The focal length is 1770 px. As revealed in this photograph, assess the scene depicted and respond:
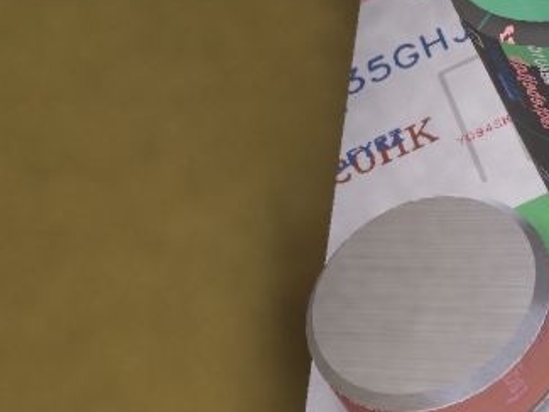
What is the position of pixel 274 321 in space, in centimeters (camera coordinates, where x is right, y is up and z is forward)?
(0.0, -3.9, 60.4)

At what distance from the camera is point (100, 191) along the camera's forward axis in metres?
0.505

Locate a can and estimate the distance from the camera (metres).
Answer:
(441, 323), 0.571 metres

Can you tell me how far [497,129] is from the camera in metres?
0.657

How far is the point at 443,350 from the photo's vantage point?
564 millimetres

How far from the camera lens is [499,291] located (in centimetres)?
56.9

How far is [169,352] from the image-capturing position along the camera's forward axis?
53.0 cm

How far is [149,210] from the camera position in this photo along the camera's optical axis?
1.743 ft

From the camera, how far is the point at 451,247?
58.7cm

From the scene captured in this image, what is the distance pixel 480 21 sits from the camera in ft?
1.644
